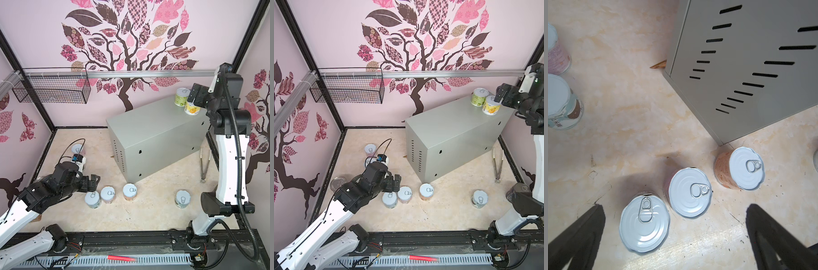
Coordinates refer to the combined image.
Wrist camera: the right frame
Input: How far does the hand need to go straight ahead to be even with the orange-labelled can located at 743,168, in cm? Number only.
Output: 15.4
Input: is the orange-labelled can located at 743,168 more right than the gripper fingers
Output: Yes.
